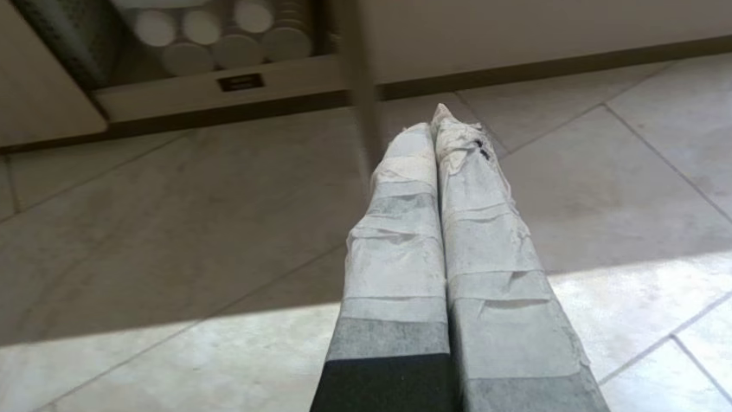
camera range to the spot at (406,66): 900 millimetres
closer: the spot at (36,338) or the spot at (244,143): the spot at (36,338)
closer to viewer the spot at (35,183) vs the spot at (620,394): the spot at (620,394)
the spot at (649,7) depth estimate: 824 millimetres
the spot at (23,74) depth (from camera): 825 millimetres
